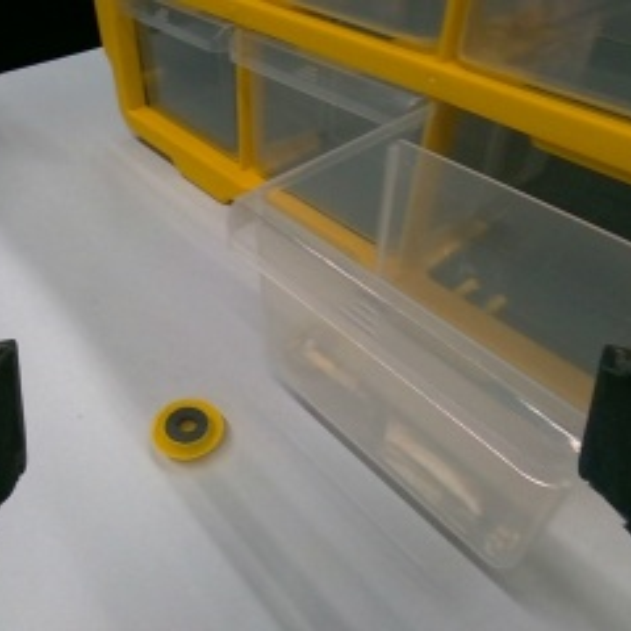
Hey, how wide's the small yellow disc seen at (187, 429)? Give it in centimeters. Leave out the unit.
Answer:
2.9
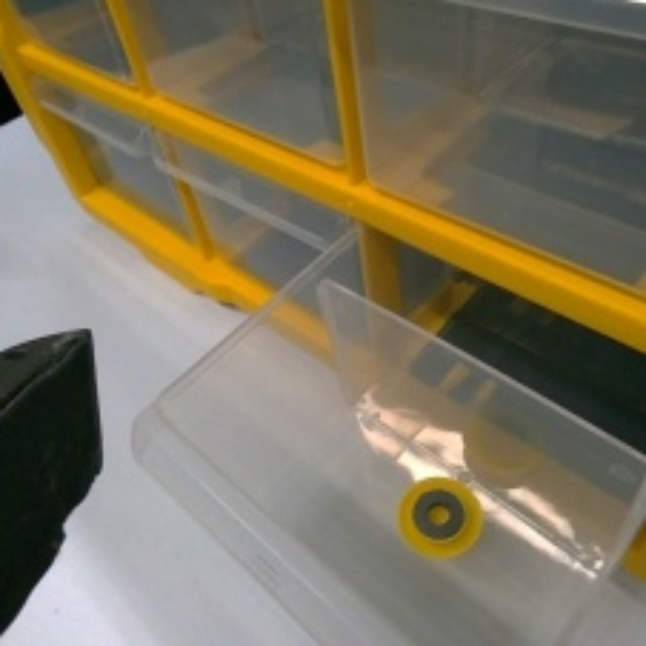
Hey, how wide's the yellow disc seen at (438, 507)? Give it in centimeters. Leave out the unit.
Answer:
2.8
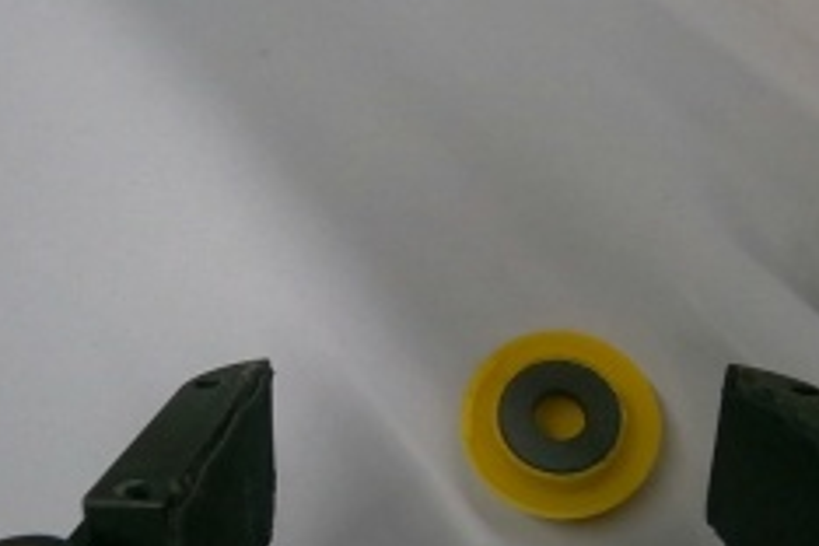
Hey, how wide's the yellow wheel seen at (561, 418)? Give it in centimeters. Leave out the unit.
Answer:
2.9
